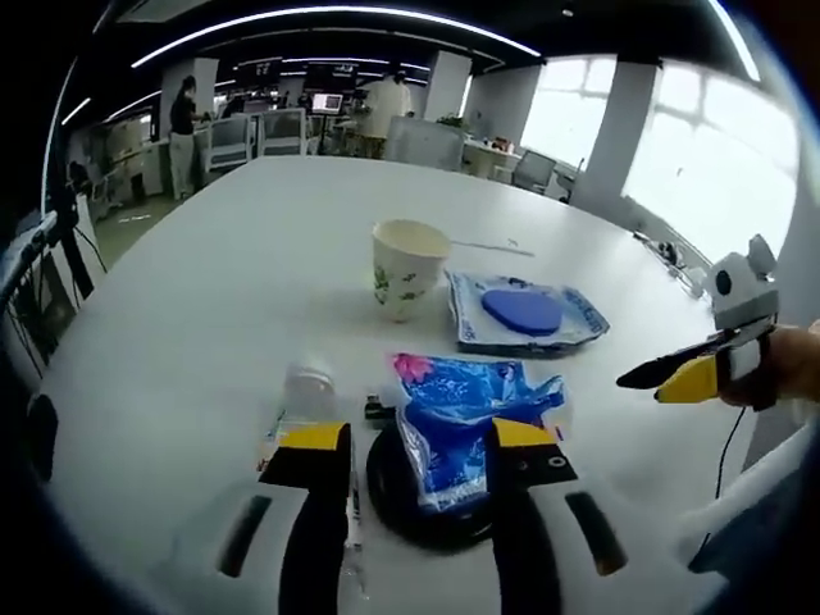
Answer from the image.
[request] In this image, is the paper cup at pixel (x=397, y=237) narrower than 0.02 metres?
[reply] nope
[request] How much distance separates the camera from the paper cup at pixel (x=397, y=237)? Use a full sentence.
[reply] The camera is separated from the paper cup at pixel (x=397, y=237) by 25.3 centimetres.
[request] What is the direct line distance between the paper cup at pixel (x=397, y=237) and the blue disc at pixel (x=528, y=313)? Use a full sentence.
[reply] The actual distance between the paper cup at pixel (x=397, y=237) and the blue disc at pixel (x=528, y=313) is close to 16.8 centimetres.
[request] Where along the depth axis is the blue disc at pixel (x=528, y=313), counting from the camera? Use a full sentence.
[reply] Seen from the camera, the blue disc at pixel (x=528, y=313) lies at a depth of 29.2 centimetres.
